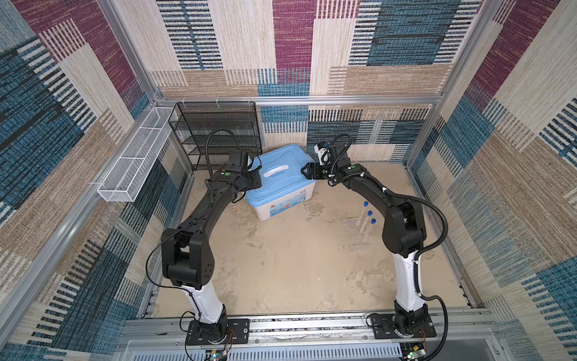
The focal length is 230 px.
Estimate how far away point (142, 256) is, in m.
0.853
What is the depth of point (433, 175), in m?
1.075
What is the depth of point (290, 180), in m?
0.941
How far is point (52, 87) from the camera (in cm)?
54.7
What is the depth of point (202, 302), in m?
0.556
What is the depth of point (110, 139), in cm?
72.8
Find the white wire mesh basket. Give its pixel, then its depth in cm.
(126, 180), 71.8 cm
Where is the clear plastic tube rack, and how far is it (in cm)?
(358, 234), 92.7 cm
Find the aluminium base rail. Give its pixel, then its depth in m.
(340, 339), 0.730 m
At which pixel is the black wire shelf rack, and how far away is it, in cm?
(211, 131), 72.6 cm
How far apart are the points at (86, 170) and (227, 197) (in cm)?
40.4
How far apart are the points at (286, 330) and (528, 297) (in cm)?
71.6
